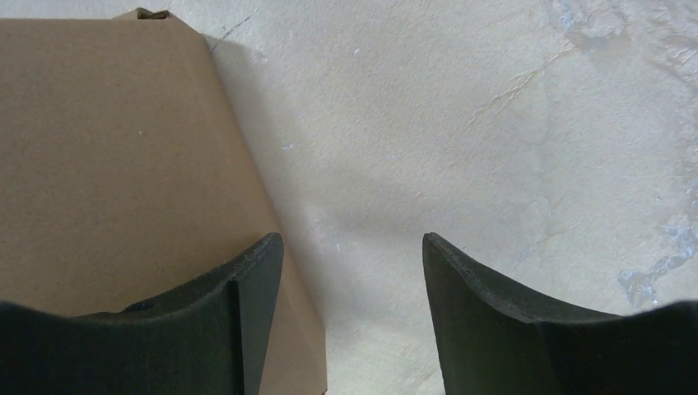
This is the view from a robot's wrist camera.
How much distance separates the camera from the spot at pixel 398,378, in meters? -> 0.238
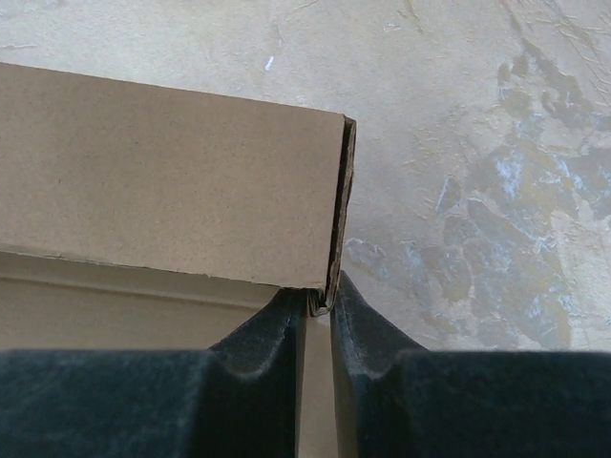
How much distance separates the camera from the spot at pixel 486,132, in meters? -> 0.217
